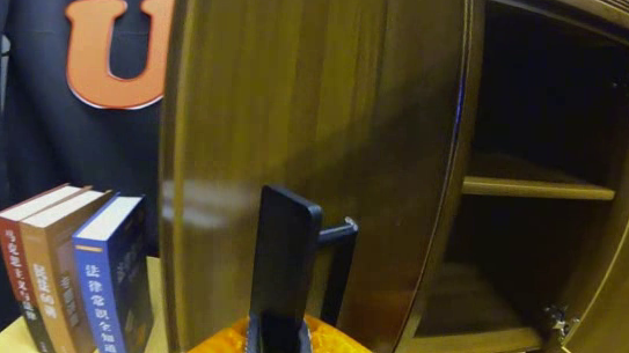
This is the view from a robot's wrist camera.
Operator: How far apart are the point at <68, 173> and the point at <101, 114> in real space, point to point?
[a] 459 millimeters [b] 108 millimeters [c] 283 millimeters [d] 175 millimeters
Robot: d
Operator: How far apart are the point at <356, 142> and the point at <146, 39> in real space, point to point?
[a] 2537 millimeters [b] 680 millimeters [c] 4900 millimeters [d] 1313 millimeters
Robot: b
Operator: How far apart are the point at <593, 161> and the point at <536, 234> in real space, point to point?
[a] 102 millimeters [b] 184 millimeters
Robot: b
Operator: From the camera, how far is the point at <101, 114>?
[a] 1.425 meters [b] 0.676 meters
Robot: b
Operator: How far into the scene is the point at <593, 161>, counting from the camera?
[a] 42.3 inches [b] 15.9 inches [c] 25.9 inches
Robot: b
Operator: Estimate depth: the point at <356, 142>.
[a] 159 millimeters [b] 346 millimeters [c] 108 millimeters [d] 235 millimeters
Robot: a
